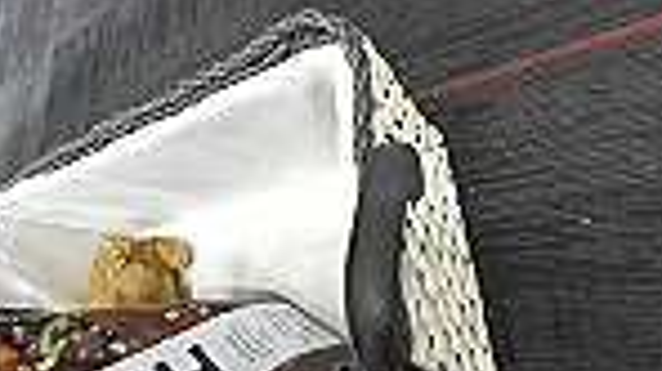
A straight line from the dark packet seen at (x=114, y=350) to the surface at (x=24, y=355) would be 44 mm long.
Between the tan toy seen at (x=136, y=270) and the surface at (x=503, y=212), the distance is 336 mm.
In this image, the depth of the tan toy seen at (x=136, y=270) is roughly 376 mm.
From the lens, the surface at (x=632, y=234) is about 252 mm away.
Looking at the surface at (x=158, y=87) and the surface at (x=498, y=11), what sits nearer the lens is the surface at (x=498, y=11).
